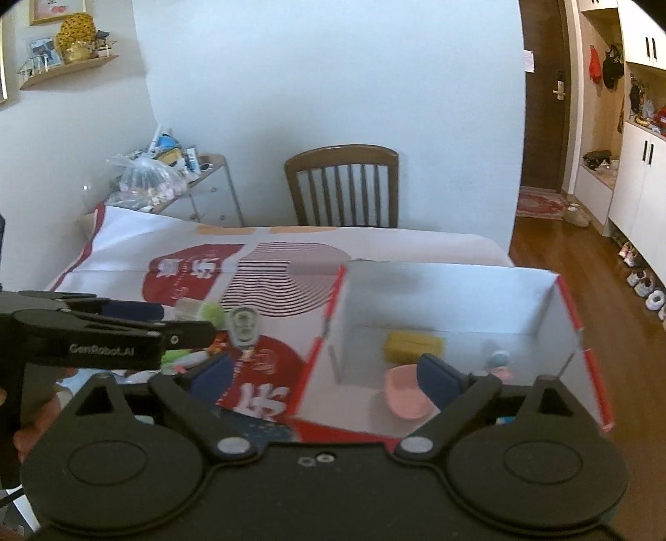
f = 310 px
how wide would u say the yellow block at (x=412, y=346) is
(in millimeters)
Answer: Just about 40 millimeters.
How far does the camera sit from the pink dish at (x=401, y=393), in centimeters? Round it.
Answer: It's 33 centimeters away.
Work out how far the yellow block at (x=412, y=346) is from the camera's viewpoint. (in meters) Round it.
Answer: Maybe 0.35 meters.
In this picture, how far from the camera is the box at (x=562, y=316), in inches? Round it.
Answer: Estimated at 11 inches.
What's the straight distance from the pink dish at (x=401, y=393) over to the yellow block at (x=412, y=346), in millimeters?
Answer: Just about 58 millimeters.
